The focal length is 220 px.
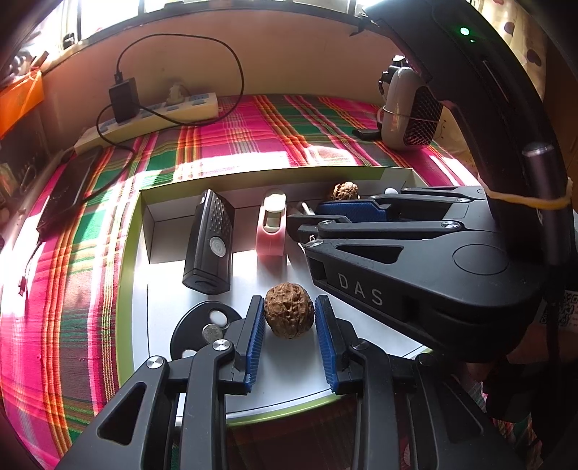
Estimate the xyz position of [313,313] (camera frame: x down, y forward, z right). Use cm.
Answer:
(3.5, 11.3, 1.3)

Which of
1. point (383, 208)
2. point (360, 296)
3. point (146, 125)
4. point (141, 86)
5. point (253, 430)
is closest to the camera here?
point (360, 296)

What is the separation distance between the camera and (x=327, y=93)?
1.371 ft

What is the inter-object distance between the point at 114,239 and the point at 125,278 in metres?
0.08

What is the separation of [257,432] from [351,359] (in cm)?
7.0

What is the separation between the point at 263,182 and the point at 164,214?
0.08 m

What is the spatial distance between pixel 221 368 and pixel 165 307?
0.07 metres

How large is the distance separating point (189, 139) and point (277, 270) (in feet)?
0.70

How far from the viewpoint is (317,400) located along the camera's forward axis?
77 mm

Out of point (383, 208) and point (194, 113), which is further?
point (194, 113)

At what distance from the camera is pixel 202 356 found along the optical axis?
70 millimetres

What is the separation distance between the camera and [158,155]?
0.22m

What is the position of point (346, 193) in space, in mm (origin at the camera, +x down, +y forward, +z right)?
(-40, 162, 44)

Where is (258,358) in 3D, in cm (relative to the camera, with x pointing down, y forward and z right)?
(4.8, 8.5, -1.3)

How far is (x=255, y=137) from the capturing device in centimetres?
25.4

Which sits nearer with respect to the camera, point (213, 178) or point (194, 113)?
point (213, 178)

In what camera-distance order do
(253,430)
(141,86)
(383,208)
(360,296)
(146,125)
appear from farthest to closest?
(141,86), (146,125), (383,208), (253,430), (360,296)

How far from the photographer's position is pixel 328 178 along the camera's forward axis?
17.2 cm

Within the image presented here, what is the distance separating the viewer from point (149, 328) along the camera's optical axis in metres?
0.11

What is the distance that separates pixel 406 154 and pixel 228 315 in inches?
12.82

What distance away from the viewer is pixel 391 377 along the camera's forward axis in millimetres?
59

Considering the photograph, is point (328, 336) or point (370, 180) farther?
point (370, 180)

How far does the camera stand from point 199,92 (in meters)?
0.33
